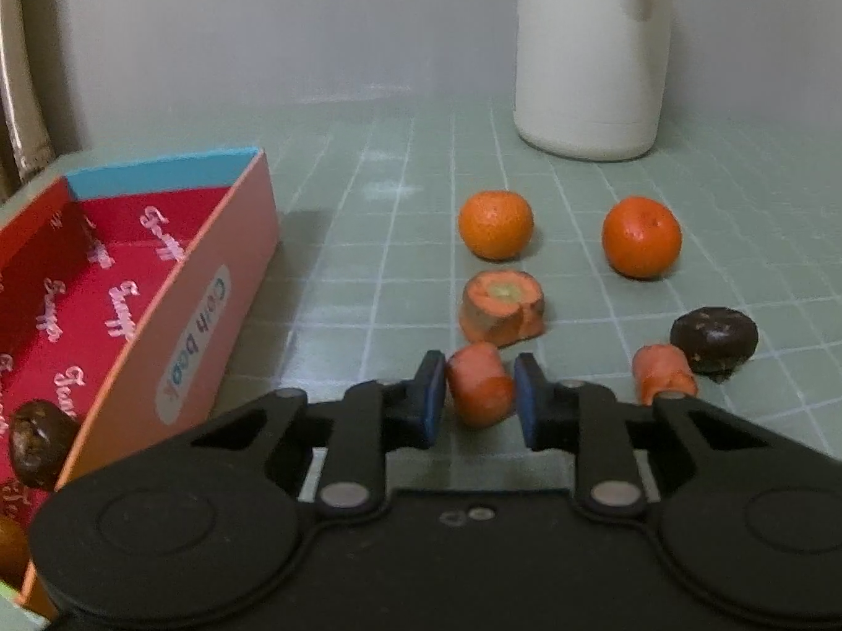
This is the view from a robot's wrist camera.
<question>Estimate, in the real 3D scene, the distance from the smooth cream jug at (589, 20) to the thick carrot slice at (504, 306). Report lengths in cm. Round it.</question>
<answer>22</answer>
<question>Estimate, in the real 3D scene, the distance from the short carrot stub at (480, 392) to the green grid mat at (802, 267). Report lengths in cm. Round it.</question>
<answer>22</answer>
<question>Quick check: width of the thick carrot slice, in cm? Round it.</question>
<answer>3</answer>
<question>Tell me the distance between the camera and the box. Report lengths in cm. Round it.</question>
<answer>15</answer>
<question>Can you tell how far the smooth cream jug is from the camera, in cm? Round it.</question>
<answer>28</answer>
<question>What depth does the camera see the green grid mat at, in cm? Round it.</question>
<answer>23</answer>
